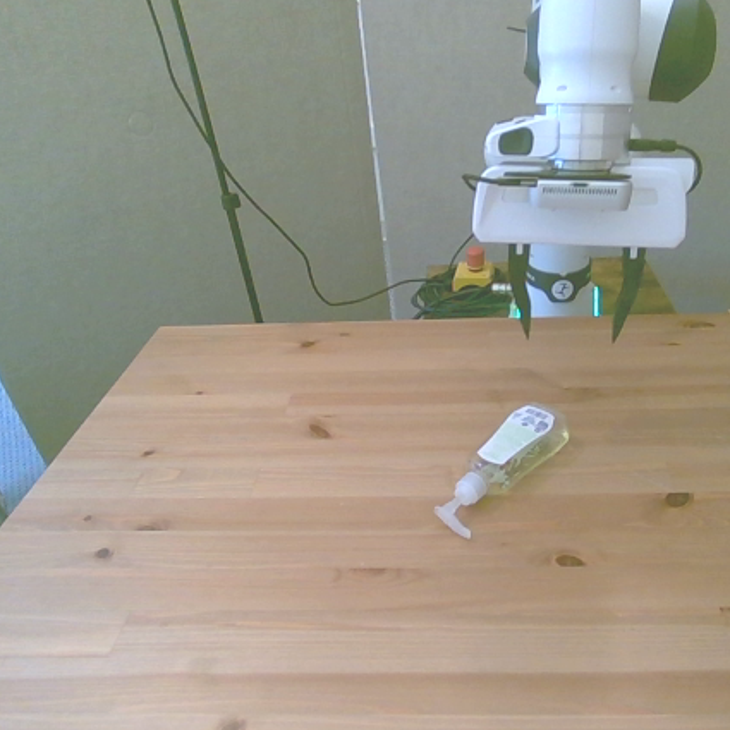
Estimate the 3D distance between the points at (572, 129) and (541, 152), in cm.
3.2
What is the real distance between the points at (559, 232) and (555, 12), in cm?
18.2
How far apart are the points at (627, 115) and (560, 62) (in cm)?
7.3
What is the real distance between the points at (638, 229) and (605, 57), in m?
0.150
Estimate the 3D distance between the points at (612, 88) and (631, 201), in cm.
10.0
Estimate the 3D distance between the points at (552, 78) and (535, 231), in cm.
13.2
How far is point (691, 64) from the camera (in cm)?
62.1
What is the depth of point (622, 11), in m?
0.541
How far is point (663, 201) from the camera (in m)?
0.607
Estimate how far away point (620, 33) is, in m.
0.547
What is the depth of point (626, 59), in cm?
56.0
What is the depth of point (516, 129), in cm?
59.2
